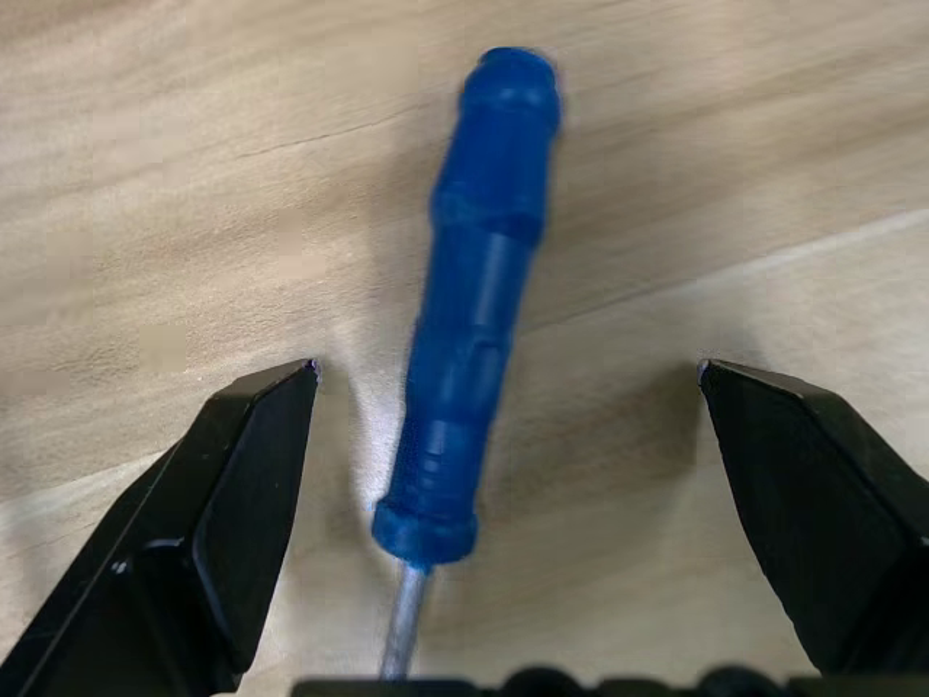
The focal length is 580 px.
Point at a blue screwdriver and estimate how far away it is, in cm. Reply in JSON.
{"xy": [473, 296], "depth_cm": 9.3}
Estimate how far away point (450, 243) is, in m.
0.094
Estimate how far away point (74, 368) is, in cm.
11.1
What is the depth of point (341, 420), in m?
0.110
